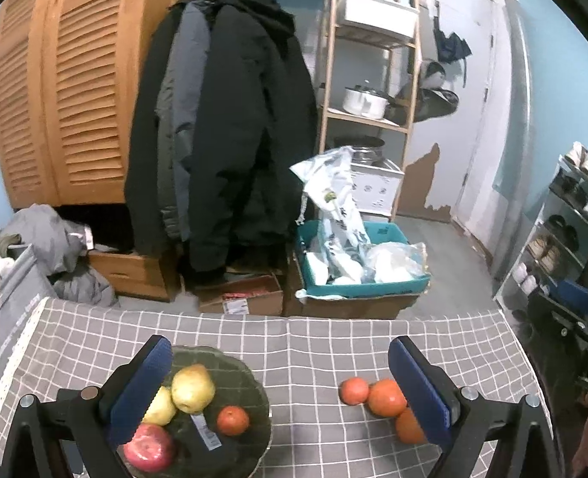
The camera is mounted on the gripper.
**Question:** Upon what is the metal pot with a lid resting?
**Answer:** The metal pot is resting on a shelf of the tall rack.

**Question:** Between the small orange at pixel [233, 420] and the spot at pixel [227, 155], which is at greater depth? Tell me briefly.
**Answer:** the spot at pixel [227, 155]

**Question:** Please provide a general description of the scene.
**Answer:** A table with a checked covering holds several round fruits, some of them in a dark round dish and others lying directly on the cloth. Behind it are hanging dark jackets, a louvred wooden door, a teal container holding plastic bags, and a tall rack with a metal pot. Black gripper fingers are visible at the lower left and lower right.

**Question:** Which sits closer to the camera, the spot at pixel [102, 68] or the red apple at pixel [148, 441], in this frame? Answer in a sentence.
**Answer:** That would be the red apple at pixel [148, 441].

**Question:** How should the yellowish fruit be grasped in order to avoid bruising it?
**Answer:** Gently, with light, even pressure.

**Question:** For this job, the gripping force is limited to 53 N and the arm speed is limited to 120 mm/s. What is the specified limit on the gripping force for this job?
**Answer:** The gripping force is limited to 53 N.

